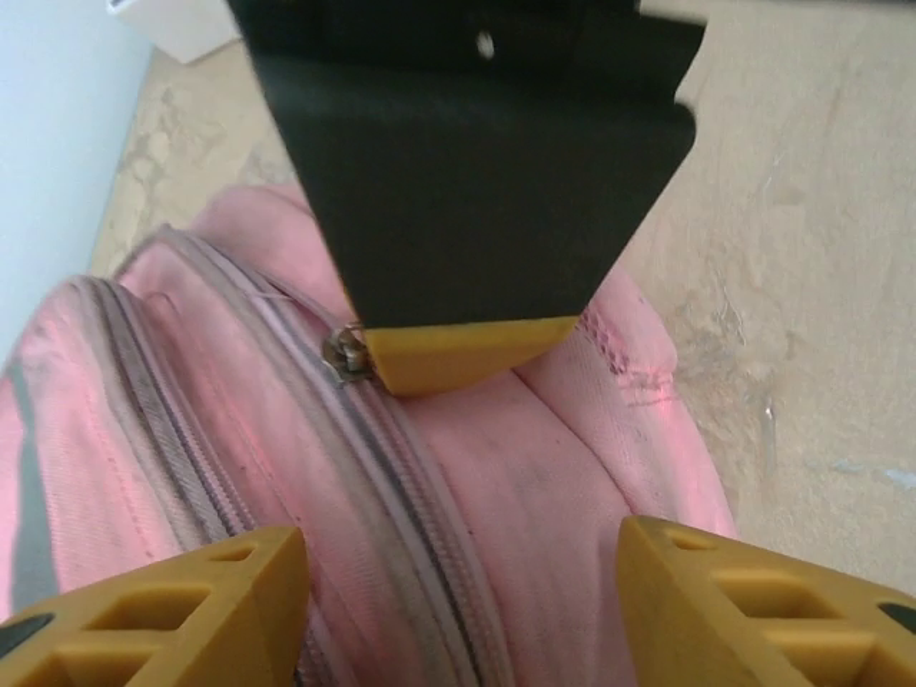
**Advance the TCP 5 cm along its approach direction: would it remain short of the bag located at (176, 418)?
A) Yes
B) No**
B

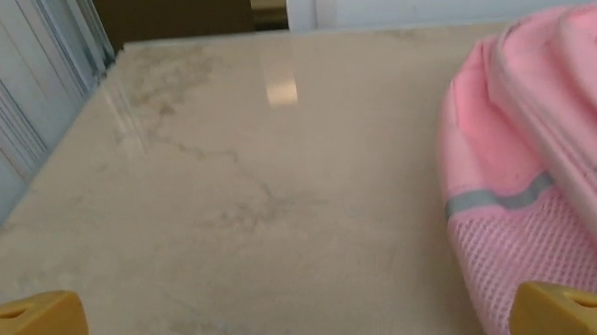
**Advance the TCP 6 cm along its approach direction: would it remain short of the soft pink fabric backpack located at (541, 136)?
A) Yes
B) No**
A

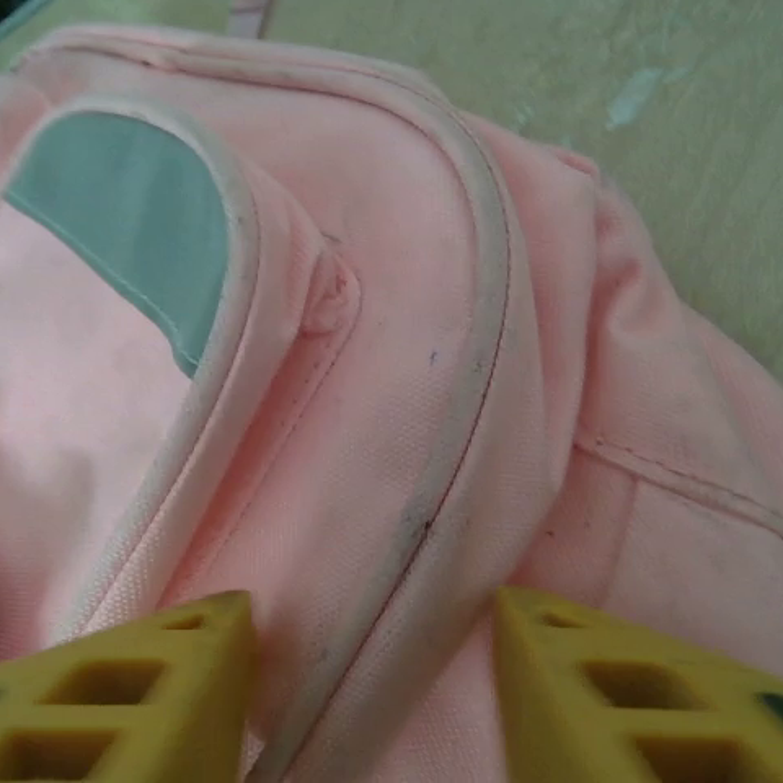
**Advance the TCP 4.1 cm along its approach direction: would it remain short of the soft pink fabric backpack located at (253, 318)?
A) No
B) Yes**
A

